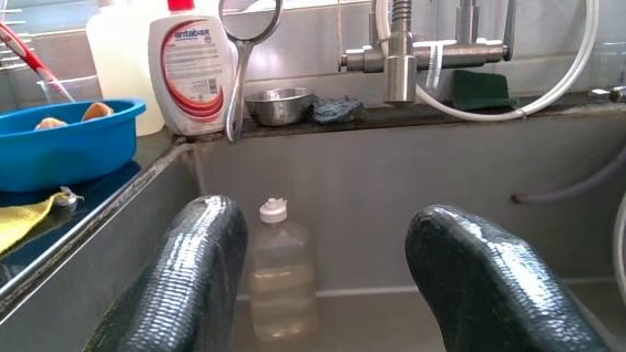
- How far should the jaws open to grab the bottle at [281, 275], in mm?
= 72
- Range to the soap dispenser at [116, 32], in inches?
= 19.6
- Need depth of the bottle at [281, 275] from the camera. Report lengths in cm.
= 50.0
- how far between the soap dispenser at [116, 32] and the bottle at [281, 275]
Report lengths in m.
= 0.330
